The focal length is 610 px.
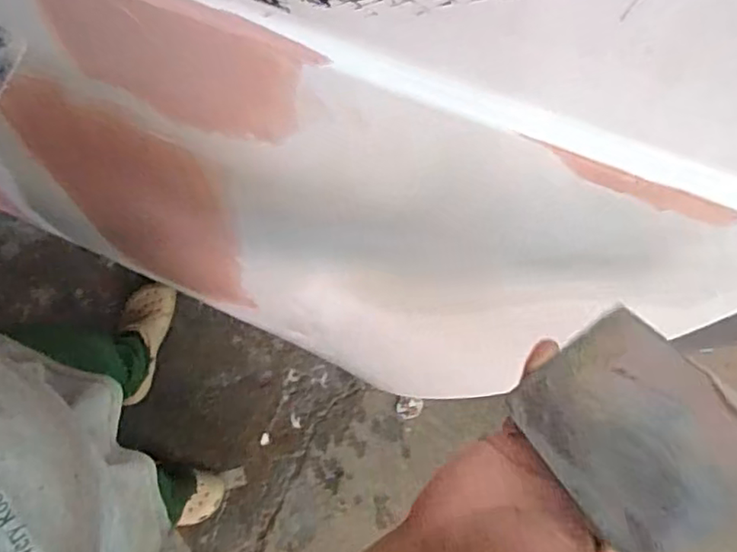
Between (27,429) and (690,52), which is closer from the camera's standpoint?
(690,52)

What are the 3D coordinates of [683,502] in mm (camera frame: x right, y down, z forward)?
(142, 103, 300)

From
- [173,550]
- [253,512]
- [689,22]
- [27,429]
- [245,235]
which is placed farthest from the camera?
[253,512]

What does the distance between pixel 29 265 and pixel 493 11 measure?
149.8cm

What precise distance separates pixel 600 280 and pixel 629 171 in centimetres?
11.1

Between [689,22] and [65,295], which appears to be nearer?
[689,22]

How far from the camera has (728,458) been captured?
0.306 m

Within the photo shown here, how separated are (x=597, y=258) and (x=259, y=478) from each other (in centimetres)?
117.5

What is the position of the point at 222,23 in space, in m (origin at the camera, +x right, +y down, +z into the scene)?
(-0.086, -0.148, 0.342)

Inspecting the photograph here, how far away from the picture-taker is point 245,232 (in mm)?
565

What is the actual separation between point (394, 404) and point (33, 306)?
2.997 ft

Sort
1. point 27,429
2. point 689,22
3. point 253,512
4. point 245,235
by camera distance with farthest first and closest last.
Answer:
point 253,512, point 245,235, point 27,429, point 689,22

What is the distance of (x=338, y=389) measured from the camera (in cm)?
144.9

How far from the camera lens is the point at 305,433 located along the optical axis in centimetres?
142.5

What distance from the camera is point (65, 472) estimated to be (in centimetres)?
41.2

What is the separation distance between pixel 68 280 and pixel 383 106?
1357 millimetres

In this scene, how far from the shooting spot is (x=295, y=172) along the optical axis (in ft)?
1.450

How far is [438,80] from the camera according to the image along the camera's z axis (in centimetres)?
33.1

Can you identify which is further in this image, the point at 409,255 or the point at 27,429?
the point at 409,255

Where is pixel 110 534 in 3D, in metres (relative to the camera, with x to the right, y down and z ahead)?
(-0.214, 0.213, 0.501)

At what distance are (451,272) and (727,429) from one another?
0.704 ft

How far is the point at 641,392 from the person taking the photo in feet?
1.146

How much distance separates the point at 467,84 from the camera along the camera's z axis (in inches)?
12.88
